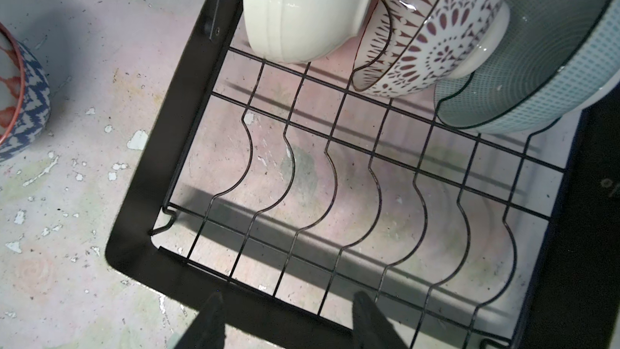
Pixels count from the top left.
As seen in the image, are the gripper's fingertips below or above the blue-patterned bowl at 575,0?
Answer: Below
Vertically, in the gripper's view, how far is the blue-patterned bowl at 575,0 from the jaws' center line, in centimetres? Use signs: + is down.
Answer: -9.7
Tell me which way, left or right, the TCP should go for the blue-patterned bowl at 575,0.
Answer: right
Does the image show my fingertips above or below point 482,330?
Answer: Above
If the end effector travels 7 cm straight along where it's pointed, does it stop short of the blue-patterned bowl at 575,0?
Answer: Yes
